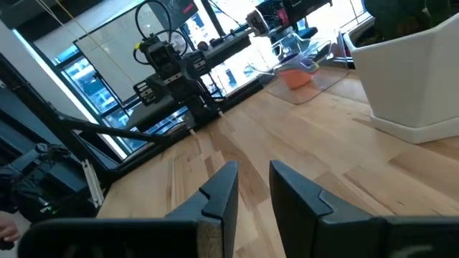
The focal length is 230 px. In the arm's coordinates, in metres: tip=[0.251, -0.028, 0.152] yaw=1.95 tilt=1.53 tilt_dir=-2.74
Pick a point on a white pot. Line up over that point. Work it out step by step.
White pot: pixel (407, 67)
Where the gripper would land: below the picture
Gap right in the picture ≈ 0.157 m
Gap up in the picture ≈ 0.145 m
Picture right, in the arm's axes = (cos(yaw), sin(yaw)) = (cos(1.95), sin(1.95)) = (-0.370, 0.929)
Picture up, in the arm's axes = (-sin(yaw), cos(yaw)) = (-0.929, -0.370)
Move = gap right × picture right + gap up × picture up = 0.157 × (-0.370, 0.929) + 0.145 × (-0.929, -0.370) = (-0.193, 0.092) m
Goal = tip + move = (0.251, -0.028) + (-0.193, 0.092) = (0.058, 0.064) m
Length of the move = √((-0.193)² + 0.092²) = 0.214 m
Lined up before moving (within 0.02 m)? 0.214 ≥ 0.02, so no
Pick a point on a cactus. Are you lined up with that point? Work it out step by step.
Cactus: pixel (405, 17)
Where the gripper would land: below the picture
Gap right in the picture ≈ 0.186 m
Gap up in the picture ≈ 0.179 m
Picture right, in the arm's axes = (cos(yaw), sin(yaw)) = (cos(1.95), sin(1.95)) = (-0.370, 0.929)
Picture up, in the arm's axes = (-sin(yaw), cos(yaw)) = (-0.929, -0.370)
Move = gap right × picture right + gap up × picture up = 0.186 × (-0.370, 0.929) + 0.179 × (-0.929, -0.370) = (-0.235, 0.107) m
Goal = tip + move = (0.251, -0.028) + (-0.235, 0.107) = (0.016, 0.079) m
Length of the move = √((-0.235)² + 0.107²) = 0.258 m
Lined up (within 0.02 m)? 0.258 ≥ 0.02, so no
